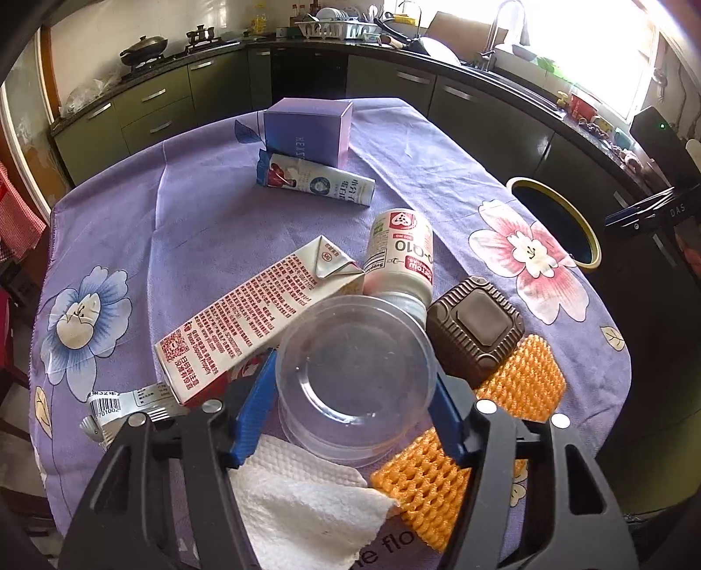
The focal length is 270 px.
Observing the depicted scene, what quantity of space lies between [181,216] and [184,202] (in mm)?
22

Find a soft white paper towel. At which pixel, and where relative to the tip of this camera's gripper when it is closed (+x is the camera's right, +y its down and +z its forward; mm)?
(302, 504), offset (-18, 52, -49)

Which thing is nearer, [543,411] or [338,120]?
[543,411]

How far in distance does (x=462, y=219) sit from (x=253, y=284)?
8.36 inches

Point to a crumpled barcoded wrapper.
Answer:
(118, 405)

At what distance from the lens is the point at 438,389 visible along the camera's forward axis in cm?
8.7

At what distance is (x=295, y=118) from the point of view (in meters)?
0.209

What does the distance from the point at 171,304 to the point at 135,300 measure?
0.041 metres

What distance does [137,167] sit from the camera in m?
0.267

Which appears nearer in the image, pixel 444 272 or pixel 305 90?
pixel 444 272

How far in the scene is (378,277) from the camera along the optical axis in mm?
150

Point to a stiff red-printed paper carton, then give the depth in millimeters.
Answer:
(258, 316), 122 millimeters

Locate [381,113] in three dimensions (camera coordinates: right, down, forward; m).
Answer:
(0.055, -0.282, 0.371)

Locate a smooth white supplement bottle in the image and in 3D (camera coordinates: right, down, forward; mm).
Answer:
[400,258], at (30, -17, 153)

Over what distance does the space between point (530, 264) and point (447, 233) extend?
97 millimetres

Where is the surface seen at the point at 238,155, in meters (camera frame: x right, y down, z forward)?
(-0.139, -0.167, 0.293)

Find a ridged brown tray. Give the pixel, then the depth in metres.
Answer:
[476,333], 0.148 metres

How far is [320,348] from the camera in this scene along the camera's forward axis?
0.090 m

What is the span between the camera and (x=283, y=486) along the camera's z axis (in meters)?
0.090

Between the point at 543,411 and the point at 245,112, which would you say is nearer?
the point at 543,411

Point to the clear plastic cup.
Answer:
[356, 376]

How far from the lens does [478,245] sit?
0.756 feet

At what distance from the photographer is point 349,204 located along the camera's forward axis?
24.5cm
